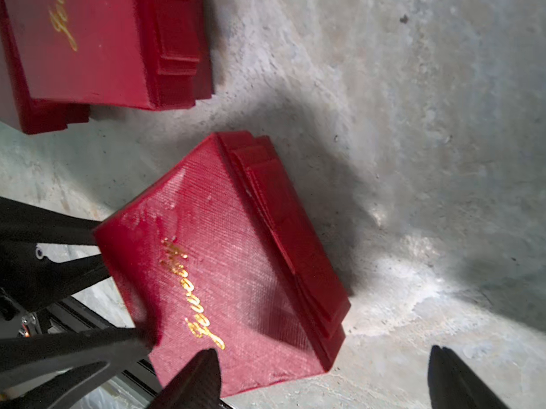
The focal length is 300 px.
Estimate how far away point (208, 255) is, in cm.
11.5
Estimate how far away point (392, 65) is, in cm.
10.2
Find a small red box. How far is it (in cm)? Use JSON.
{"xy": [219, 266], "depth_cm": 11.4}
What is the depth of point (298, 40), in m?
0.11
